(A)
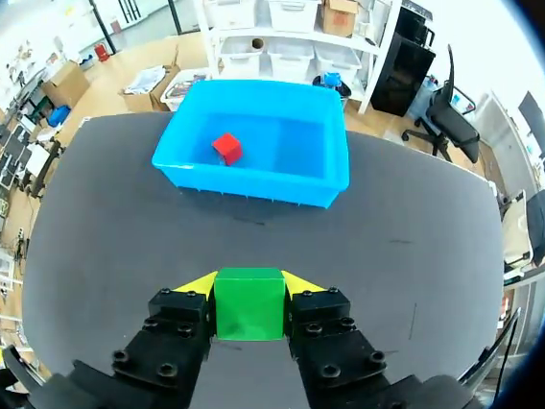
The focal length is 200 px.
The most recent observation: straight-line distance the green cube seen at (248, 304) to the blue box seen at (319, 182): 0.141 metres
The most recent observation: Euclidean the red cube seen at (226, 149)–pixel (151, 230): 0.155 metres
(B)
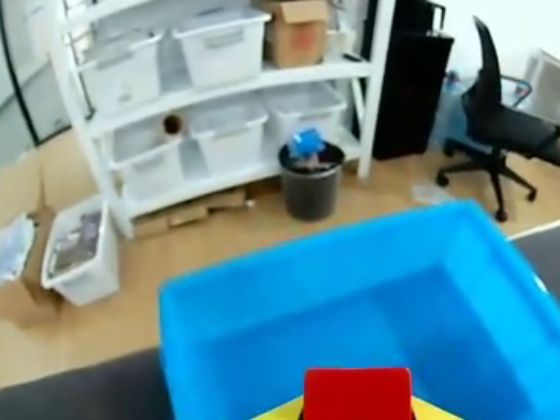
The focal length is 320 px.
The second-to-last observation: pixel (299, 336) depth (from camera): 0.064 metres
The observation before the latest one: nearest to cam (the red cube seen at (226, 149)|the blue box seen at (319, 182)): the blue box
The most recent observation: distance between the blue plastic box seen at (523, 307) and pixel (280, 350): 0.173 metres
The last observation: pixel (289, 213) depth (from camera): 1.371 metres
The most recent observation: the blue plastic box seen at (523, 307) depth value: 0.162 metres
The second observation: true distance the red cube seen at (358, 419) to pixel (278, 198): 1.385 metres
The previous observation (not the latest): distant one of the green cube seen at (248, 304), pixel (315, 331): the green cube seen at (248, 304)
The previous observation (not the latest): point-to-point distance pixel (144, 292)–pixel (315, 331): 0.243 metres
